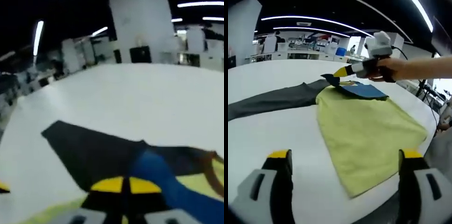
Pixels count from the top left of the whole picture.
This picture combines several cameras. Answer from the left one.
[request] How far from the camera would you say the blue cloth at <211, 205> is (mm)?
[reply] 102 millimetres
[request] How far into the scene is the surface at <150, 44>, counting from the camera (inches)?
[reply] 88.2 inches
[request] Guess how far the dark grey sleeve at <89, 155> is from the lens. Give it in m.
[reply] 0.259 metres
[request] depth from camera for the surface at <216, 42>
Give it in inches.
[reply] 53.0 inches
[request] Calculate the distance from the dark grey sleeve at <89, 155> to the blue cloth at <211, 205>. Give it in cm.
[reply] 23.9 centimetres
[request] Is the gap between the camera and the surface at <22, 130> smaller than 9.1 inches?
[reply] No
